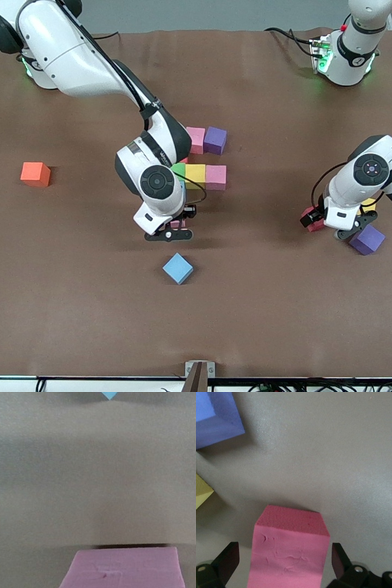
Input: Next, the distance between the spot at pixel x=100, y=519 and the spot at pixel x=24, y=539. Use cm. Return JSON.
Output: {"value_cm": 5.2}
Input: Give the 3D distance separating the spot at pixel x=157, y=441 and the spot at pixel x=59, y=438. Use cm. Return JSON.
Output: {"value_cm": 5.9}
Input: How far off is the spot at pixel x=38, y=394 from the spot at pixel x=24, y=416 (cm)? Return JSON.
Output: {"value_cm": 1.6}
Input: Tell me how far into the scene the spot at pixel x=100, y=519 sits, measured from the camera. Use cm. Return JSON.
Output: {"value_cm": 18.3}
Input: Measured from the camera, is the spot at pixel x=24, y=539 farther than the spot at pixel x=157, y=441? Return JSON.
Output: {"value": true}
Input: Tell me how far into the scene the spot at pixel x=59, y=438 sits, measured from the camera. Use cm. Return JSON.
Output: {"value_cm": 17.8}
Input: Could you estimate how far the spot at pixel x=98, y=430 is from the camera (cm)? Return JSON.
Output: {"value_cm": 17.3}
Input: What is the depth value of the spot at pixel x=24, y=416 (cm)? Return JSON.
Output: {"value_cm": 17.9}
